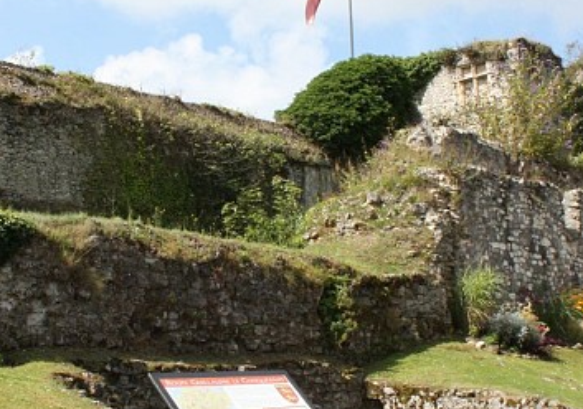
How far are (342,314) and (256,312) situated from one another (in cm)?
165

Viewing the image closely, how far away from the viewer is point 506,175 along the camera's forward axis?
20.4m

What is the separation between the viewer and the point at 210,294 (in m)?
13.6

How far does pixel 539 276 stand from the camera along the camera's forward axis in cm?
2052

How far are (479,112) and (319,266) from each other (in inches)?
387

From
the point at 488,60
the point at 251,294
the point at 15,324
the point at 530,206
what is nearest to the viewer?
the point at 15,324

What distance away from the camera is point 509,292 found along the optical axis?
19699mm

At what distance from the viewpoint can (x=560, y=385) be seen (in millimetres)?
14515

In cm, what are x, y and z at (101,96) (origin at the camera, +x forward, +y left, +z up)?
(1933, 358, 204)

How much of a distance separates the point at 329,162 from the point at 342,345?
9.35 meters

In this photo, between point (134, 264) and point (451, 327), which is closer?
point (134, 264)

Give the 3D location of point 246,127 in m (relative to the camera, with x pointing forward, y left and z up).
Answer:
(22.60, 0.97, 1.67)

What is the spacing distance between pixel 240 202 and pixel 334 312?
18.7 feet

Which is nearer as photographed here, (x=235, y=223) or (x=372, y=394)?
(x=372, y=394)

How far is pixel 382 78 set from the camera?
26120 millimetres

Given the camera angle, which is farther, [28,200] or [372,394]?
[28,200]

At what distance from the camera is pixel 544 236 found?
20926 mm

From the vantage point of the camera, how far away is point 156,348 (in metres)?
12.8

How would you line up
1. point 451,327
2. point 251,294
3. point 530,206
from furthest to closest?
point 530,206 → point 451,327 → point 251,294

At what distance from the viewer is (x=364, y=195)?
18.6 metres

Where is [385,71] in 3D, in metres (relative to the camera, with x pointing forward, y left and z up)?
(26.31, -2.34, 3.33)

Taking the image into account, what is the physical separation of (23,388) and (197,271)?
4.13 meters

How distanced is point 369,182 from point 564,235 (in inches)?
193
